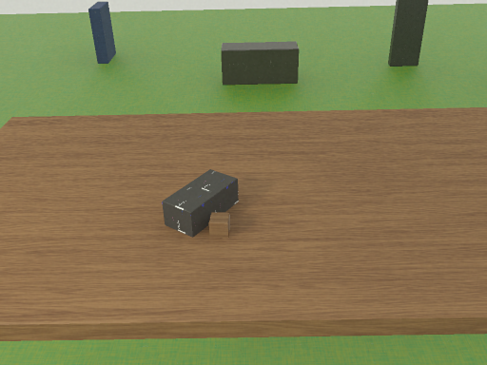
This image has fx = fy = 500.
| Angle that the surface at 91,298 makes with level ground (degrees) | 0° |
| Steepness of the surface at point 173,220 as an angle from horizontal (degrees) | 90° |
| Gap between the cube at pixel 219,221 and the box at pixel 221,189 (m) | 0.006 m |
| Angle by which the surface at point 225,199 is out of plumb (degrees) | 0° |
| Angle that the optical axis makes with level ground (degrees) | 31° |
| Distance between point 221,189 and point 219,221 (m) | 0.058 m |
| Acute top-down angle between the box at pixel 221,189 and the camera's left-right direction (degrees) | 55° |
